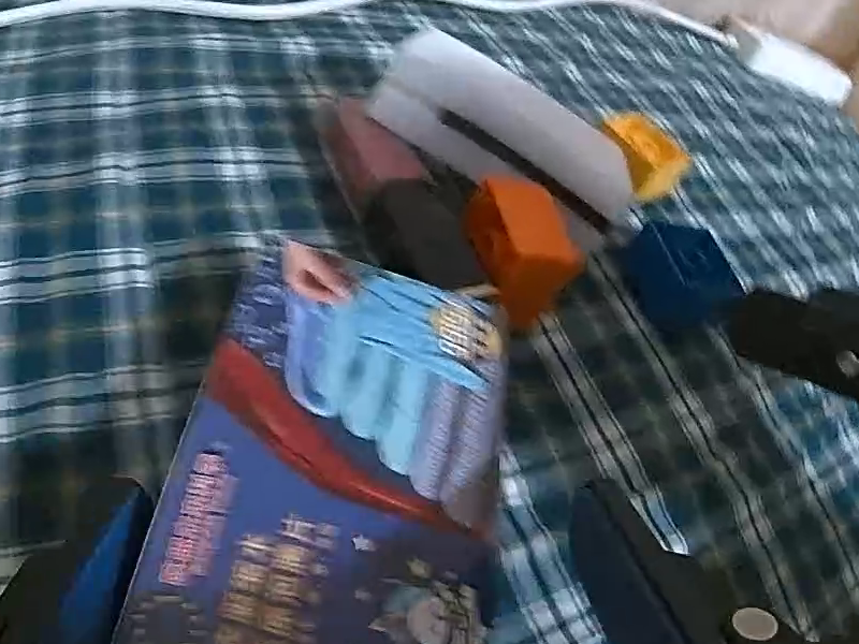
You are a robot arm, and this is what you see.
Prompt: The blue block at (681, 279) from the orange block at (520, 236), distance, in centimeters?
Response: 6.4cm

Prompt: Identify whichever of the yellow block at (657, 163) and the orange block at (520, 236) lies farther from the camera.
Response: the yellow block

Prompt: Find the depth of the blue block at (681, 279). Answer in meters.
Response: 0.187m

